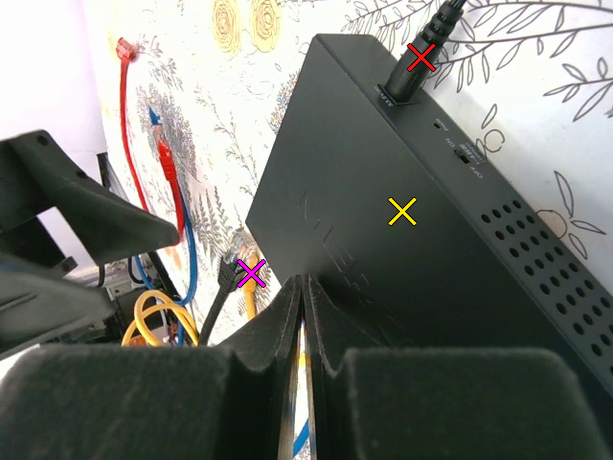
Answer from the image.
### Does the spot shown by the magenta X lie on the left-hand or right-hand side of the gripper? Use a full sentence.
With the gripper as reference, the spot shown by the magenta X sits to the left.

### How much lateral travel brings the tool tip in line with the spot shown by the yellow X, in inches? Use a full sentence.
The lateral shift required before the jaws line up with the spot shown by the yellow X is 1.1 inches right.

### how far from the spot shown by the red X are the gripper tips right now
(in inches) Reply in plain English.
Distance from the fingertips to the spot shown by the red X: 3.5 inches.

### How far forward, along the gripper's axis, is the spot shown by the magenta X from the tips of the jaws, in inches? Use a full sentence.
The fingertips would draw even with the spot shown by the magenta X after a forward move of 2.3 inches.

